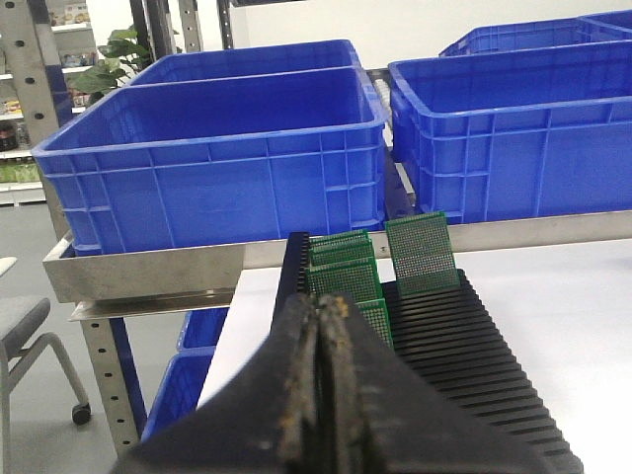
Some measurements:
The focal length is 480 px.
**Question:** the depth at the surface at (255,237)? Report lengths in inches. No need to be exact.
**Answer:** 25

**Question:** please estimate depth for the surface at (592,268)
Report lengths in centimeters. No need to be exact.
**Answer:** 55

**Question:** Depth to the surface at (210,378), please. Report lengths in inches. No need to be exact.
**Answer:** 17

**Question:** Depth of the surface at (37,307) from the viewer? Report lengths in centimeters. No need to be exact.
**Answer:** 126

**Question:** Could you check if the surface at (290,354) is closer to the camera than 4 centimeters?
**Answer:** No.

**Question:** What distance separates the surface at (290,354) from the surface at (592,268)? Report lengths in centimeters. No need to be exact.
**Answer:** 56

